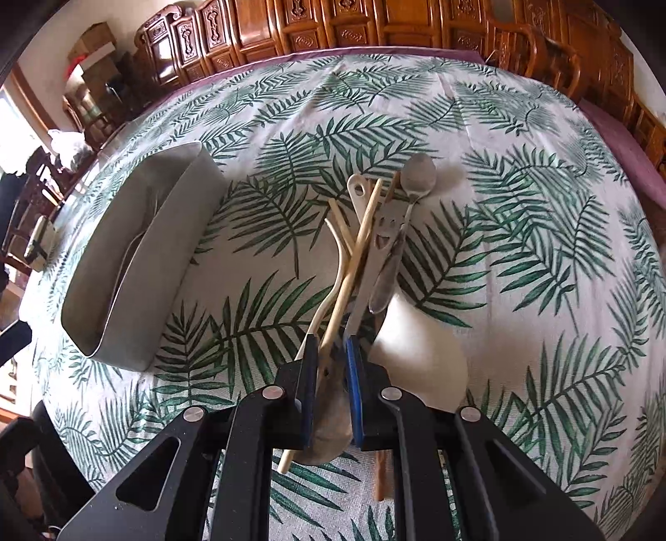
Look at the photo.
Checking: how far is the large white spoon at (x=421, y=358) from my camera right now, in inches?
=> 4.4 inches
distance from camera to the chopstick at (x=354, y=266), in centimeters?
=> 15.0 centimeters
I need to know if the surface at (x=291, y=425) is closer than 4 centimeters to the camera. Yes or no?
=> no
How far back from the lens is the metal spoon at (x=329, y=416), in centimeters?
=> 12.0 centimeters
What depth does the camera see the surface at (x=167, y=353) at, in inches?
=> 6.4 inches
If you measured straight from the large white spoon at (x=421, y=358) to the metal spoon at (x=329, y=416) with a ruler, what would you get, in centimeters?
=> 5.5 centimeters
